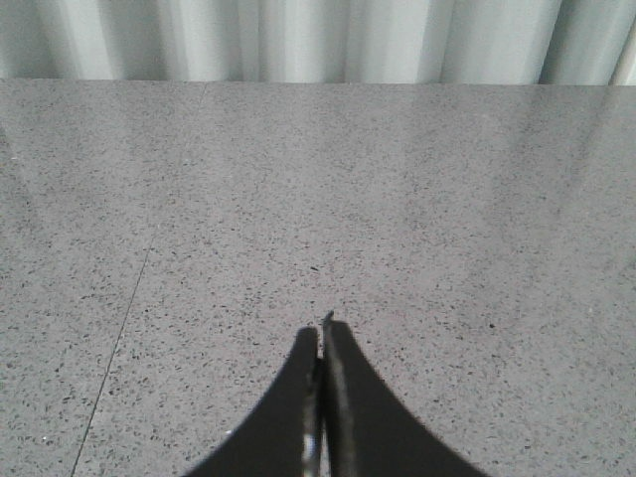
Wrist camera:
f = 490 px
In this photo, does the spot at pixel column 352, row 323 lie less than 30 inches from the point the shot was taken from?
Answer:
yes
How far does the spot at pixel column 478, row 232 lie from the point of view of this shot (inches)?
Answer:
about 15.8 inches
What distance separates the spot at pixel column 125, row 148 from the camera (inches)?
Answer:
about 19.3 inches
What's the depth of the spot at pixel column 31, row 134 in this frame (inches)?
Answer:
about 19.9 inches
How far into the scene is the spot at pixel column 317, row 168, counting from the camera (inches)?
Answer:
about 18.6 inches
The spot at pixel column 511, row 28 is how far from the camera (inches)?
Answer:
about 24.6 inches
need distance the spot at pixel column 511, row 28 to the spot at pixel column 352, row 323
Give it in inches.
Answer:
about 19.3 inches
